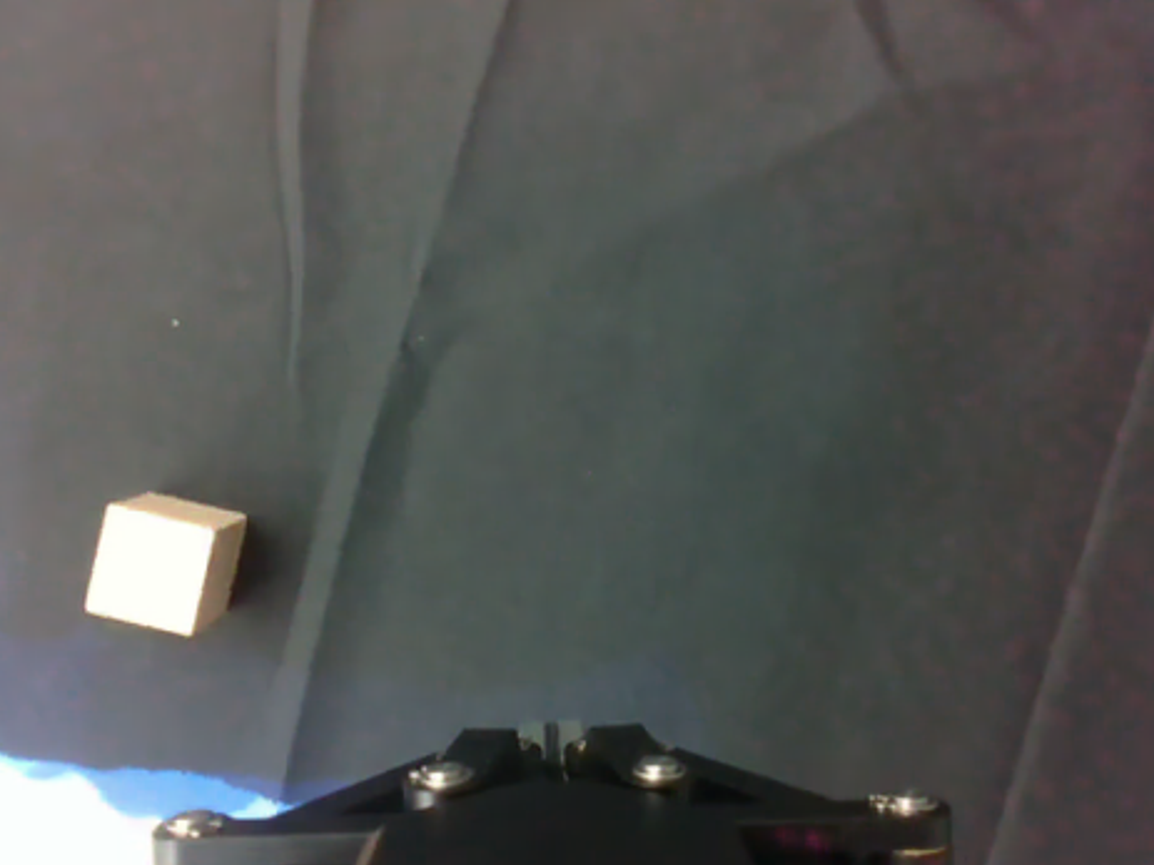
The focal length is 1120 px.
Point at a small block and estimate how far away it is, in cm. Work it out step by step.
Position in the image: (170, 539)
Opposite edges: (97, 547), (233, 579)
Apparent size = √((233 - 97)² + (579 - 547)²) = 140 px
Actual size ≈ 3.8 cm
Distance = focal length × actual size / apparent size = 1120 × 3.8 / 140 = 30.4 cm
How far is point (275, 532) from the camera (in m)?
0.336
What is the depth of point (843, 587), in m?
0.325
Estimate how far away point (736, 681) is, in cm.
32.9
